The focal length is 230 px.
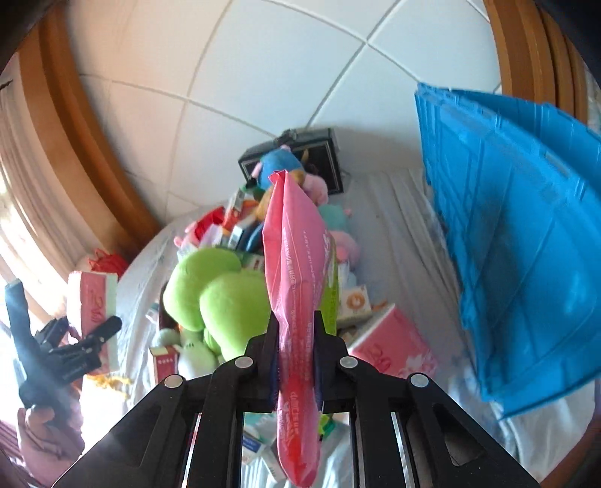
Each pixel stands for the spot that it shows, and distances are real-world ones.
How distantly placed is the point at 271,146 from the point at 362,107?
34.8cm

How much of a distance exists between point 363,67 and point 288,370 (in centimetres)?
85.1

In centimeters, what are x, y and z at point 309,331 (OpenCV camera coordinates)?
(0.6, 3.3, 9.6)

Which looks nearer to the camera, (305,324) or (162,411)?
(162,411)

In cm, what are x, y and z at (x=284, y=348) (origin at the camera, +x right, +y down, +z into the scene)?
(-0.5, 3.9, 9.3)

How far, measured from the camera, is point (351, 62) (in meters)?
0.546

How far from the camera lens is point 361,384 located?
64mm

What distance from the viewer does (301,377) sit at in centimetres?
8.7

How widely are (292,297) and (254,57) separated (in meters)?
0.766

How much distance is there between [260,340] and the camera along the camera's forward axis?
93 millimetres

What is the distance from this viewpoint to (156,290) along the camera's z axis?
0.667 m

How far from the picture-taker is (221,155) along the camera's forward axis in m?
0.730

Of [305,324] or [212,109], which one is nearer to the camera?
[305,324]

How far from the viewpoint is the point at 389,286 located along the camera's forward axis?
0.418m

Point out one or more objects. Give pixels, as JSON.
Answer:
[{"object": "white-clothed table", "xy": [398, 233]}, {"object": "blue plastic crate", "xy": [518, 233]}, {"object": "green plush frog", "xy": [213, 297]}]

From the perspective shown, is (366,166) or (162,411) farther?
(366,166)

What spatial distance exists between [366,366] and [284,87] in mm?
782

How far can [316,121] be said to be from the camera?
687mm
